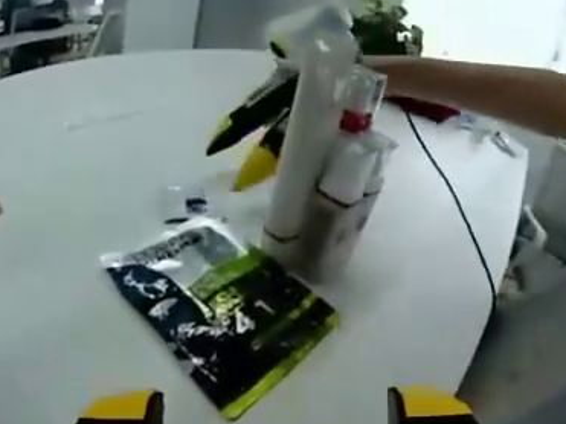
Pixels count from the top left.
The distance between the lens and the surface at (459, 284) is 309 millimeters.
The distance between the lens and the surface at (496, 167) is 768 millimeters.
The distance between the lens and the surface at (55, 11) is 2055 millimeters.
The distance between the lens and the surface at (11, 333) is 156 millimeters.
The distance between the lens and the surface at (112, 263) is 233 millimeters.
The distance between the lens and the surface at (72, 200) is 283 millimeters.
